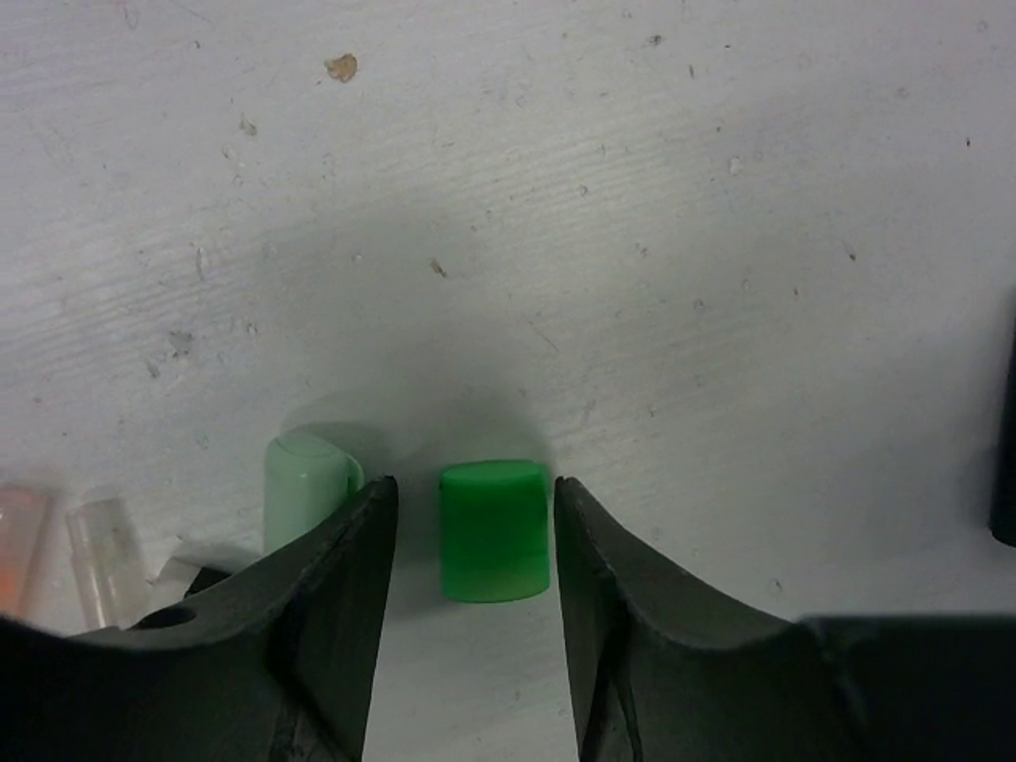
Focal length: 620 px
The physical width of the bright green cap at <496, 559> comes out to 0.025m.
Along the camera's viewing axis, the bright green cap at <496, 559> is 0.146m out.
